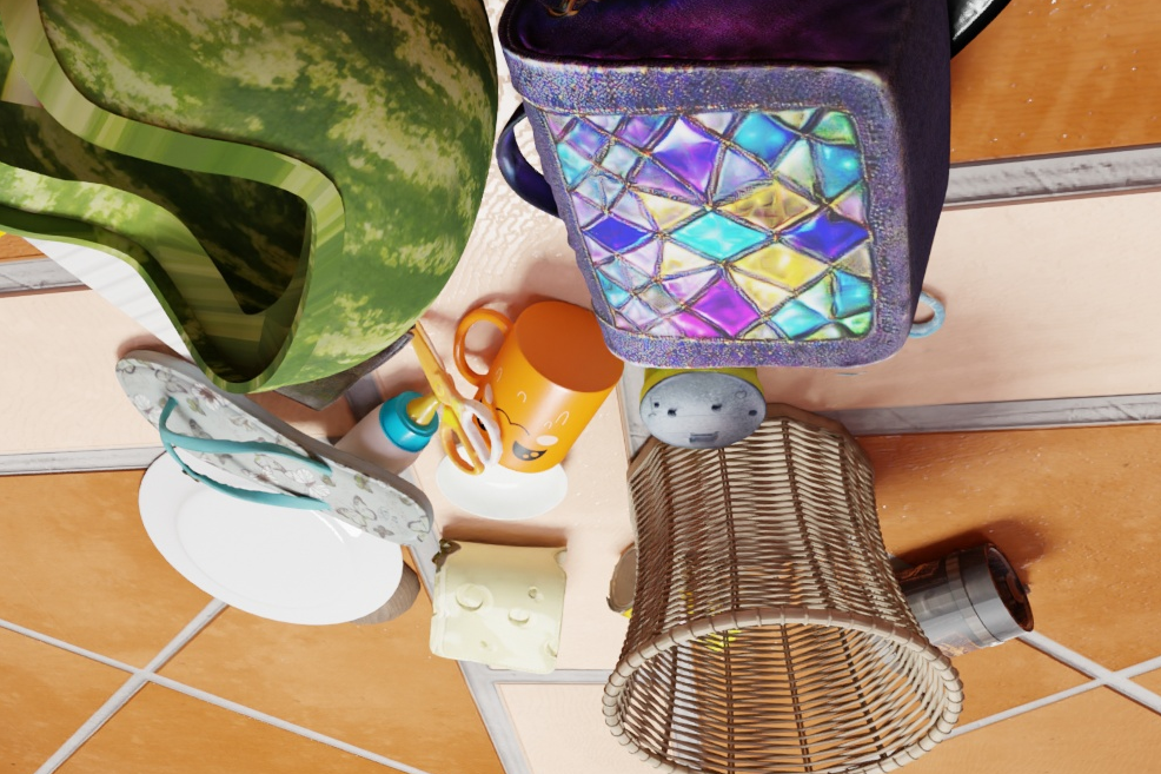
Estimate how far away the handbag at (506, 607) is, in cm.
95.3
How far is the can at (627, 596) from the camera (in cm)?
92.5
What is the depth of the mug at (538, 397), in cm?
74.1
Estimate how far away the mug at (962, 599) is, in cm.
89.6
